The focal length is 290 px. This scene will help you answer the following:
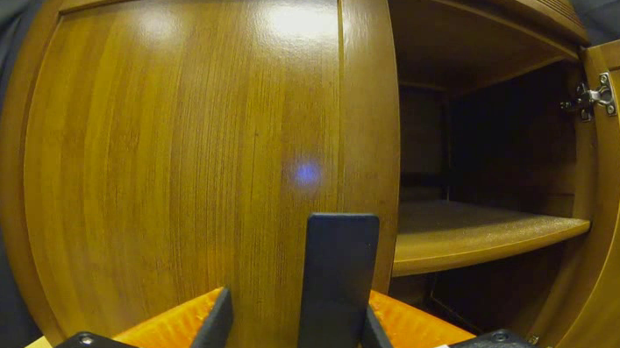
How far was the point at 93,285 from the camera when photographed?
11.8 cm

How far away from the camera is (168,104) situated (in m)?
0.12

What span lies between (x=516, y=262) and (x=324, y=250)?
38.4cm

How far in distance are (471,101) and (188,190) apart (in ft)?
1.64

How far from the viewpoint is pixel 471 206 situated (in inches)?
15.96

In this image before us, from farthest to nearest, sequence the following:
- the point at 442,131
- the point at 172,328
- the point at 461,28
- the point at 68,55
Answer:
the point at 442,131
the point at 461,28
the point at 68,55
the point at 172,328

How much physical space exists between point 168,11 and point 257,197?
13.3cm

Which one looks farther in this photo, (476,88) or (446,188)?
(446,188)

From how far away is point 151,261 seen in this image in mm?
125

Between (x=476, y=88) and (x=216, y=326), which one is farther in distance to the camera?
(x=476, y=88)

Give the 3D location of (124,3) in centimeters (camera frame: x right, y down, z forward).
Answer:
(-11.7, -12.2, 11.7)

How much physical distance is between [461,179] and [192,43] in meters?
0.51

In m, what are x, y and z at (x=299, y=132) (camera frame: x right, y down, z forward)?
(-0.005, -0.023, 0.137)

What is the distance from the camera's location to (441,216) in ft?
1.09

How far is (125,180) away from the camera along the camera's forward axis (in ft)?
0.40

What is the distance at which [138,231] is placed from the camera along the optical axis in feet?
0.41

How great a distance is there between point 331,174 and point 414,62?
0.984 ft

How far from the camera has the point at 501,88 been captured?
35.0 centimetres

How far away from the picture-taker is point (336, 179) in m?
0.14

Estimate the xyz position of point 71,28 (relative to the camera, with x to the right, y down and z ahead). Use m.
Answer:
(-0.158, -0.107, 0.110)

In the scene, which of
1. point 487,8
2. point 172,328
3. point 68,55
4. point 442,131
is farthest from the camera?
point 442,131

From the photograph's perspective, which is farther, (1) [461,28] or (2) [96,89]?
(1) [461,28]

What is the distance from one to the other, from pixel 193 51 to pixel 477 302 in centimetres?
55.9
